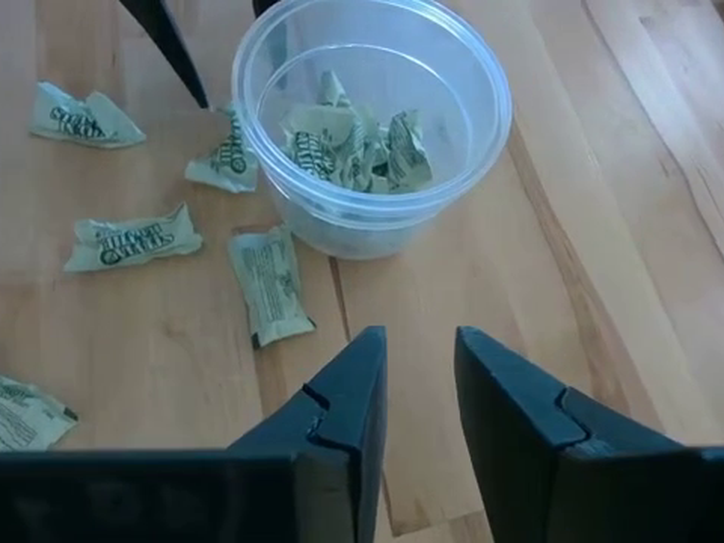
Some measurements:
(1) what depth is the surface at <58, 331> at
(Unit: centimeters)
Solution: 21.9 cm
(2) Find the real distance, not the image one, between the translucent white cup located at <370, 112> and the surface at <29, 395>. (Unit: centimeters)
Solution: 18.5 cm
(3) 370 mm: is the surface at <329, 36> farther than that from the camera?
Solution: no
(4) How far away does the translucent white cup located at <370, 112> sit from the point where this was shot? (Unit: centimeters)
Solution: 22.0 cm
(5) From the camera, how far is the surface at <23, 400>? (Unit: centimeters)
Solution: 20.3 cm
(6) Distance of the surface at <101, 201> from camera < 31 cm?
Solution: yes
